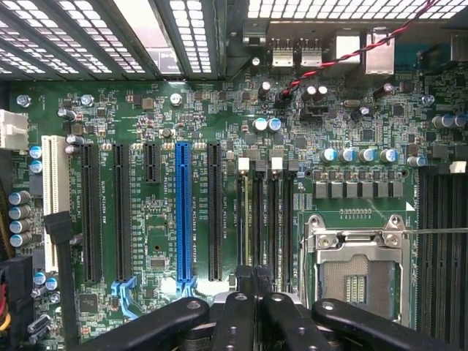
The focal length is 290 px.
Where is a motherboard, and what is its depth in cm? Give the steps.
Location: (186, 182)
Endpoints: (17, 216), (419, 196)
Span in the image = sqrt((419 - 17)^2 + (216 - 196)^2) = 402 px
True span ≈ 27.0 cm
Distance = focal length * true span / span in the image = 290 * 27.0 / 402 = 19.5 cm
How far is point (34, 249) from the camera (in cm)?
19.1
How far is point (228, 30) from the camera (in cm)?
16.4
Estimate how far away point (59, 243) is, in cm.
17.5
